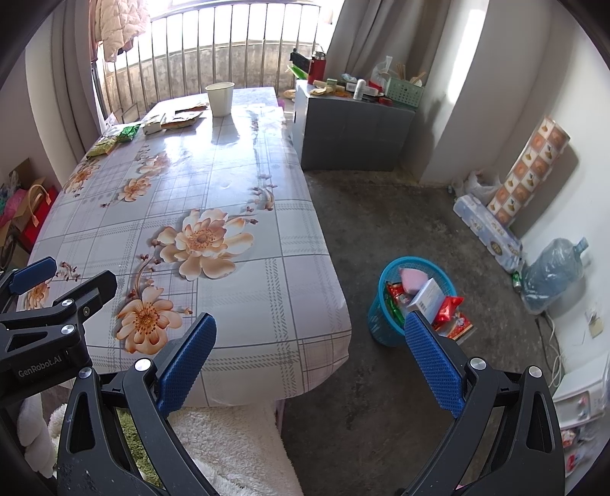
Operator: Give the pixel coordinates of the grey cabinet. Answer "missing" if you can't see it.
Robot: (354, 129)
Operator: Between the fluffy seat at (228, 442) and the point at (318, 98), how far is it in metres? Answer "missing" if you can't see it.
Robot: 1.085
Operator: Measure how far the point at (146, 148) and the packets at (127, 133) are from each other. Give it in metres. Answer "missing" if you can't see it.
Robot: 0.126
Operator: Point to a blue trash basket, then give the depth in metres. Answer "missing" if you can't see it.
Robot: (413, 299), 0.530 m
